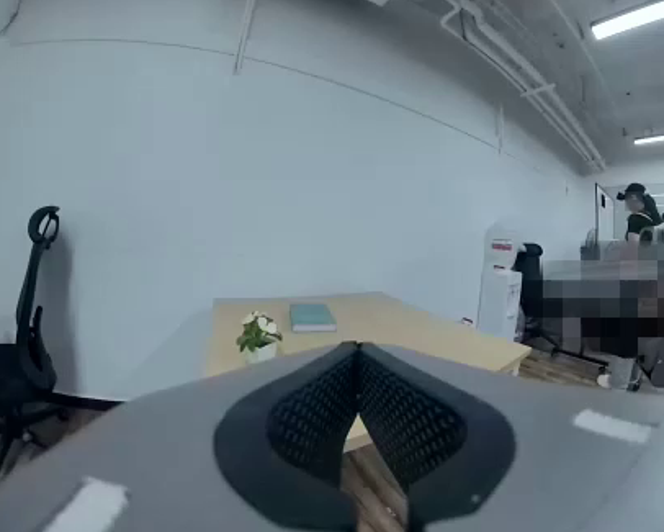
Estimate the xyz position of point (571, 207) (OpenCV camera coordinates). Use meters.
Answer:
(4.247, -0.909, 3.160)

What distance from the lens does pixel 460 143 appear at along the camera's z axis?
5.903ft

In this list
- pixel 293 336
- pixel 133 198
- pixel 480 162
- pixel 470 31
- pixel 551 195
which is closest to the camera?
pixel 293 336

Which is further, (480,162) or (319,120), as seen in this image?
(480,162)

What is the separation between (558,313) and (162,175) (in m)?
3.665

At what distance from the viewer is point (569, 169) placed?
3074 mm

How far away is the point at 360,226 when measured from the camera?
1.519m

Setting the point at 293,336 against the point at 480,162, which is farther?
the point at 480,162

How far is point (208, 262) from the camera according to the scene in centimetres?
120.5

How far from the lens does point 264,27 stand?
106.5cm

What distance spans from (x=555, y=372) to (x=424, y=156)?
7.283 feet

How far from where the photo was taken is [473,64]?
1.784 m

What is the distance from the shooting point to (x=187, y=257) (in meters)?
1.160

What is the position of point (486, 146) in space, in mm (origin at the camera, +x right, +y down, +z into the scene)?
(1514, -1142, 1960)

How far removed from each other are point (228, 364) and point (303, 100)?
4.521ft

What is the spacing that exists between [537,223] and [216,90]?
11.870 feet

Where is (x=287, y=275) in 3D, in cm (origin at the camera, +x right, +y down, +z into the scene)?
(-25.0, 5.7, 137.8)

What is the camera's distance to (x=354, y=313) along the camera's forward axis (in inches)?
45.34

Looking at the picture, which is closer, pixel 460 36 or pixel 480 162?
pixel 460 36

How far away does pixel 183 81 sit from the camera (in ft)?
3.221

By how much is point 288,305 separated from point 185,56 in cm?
144.8

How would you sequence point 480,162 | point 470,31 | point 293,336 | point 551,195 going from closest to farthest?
point 293,336, point 470,31, point 480,162, point 551,195

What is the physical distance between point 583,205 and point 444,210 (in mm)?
4579
